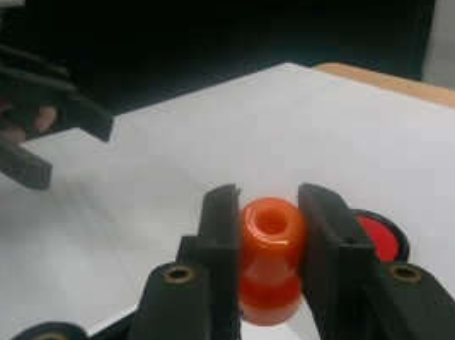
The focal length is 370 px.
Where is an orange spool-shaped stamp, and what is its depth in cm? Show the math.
Position in the image: (273, 221)
Endpoints: (273, 198), (273, 323)
Size in pixels = 323 − 198 = 125 px
Actual size ≈ 3.3 cm
Distance = focal length × actual size ÷ size in pixels = 370 × 3.3 ÷ 125 = 9.8 cm
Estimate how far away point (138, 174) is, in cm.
37.5
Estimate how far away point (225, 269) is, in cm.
7.3
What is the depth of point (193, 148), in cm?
40.8
